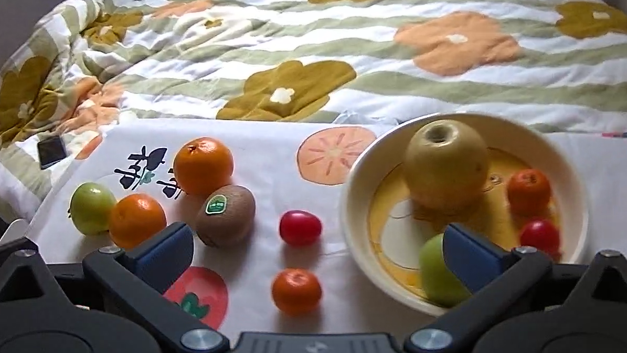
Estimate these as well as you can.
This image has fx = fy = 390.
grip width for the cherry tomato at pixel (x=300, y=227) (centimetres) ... 3.6
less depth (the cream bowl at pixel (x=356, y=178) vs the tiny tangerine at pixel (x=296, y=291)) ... tiny tangerine
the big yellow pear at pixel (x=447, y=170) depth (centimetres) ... 27.9
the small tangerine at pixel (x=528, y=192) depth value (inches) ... 10.7
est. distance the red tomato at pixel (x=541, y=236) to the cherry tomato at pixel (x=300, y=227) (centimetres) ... 18.7
